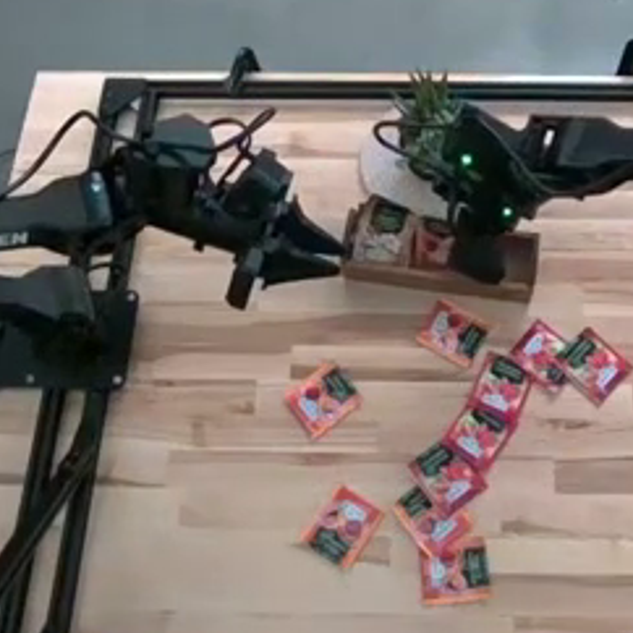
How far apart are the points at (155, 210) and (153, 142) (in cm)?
8.6
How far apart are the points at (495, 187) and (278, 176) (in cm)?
24.0
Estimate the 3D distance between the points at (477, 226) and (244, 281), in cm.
29.3
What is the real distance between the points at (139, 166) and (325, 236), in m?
0.205
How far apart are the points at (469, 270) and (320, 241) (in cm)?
16.8
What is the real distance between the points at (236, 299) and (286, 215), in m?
0.123
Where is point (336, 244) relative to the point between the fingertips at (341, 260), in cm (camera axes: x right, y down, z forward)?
-0.6, -1.6, 0.8
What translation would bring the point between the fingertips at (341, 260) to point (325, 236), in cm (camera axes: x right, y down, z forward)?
-1.7, -2.4, 0.5
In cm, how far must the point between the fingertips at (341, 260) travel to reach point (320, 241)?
3.1
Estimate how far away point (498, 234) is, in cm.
96.3
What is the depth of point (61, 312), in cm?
88.7
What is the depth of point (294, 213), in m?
0.865
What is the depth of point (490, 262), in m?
0.927
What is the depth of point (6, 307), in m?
0.856
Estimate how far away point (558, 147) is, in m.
0.817
